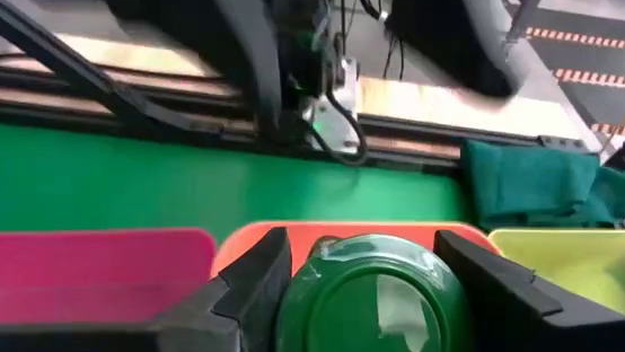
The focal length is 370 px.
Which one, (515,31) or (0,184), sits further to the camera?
(515,31)

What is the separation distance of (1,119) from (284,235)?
0.440 metres

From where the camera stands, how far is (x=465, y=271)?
0.083 meters

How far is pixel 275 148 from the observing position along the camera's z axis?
1.312ft

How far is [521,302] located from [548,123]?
53.9 cm

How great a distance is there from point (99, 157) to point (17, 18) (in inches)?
5.23

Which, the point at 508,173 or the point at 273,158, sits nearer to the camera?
the point at 508,173

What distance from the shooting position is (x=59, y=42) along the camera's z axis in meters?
0.336

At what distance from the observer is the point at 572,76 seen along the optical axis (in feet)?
7.546

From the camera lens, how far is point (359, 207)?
0.374m

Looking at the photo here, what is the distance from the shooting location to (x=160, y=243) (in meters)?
0.269

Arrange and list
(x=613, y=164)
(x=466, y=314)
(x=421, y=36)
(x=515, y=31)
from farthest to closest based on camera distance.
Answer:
1. (x=515, y=31)
2. (x=613, y=164)
3. (x=421, y=36)
4. (x=466, y=314)

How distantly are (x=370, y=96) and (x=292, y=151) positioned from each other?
158 mm

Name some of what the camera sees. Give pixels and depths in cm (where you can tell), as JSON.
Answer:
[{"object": "orange tray", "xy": [348, 231]}, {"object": "green-lidded jar", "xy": [370, 309], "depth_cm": 6.6}]

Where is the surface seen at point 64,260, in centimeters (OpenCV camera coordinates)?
(-18.1, 6.2, 27.2)

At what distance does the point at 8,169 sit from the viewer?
1.188ft

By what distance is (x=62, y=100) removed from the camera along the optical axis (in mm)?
411

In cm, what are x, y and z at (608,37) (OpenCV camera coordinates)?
(233.4, -109.0, 276.5)
